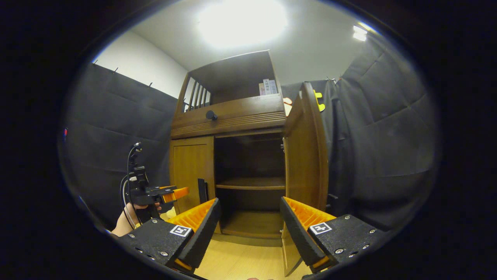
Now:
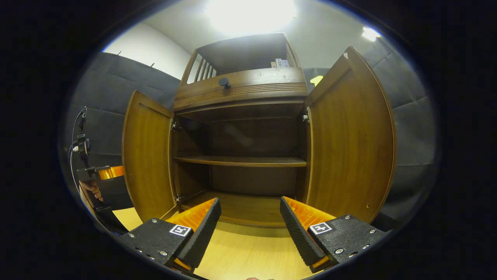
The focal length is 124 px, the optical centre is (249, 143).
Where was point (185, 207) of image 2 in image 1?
hidden
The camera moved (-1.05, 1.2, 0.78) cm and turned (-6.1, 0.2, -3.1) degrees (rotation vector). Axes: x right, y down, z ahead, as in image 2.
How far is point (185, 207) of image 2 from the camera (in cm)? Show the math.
In image 1: hidden, so can't triangulate
Depth ~ 43.9 cm
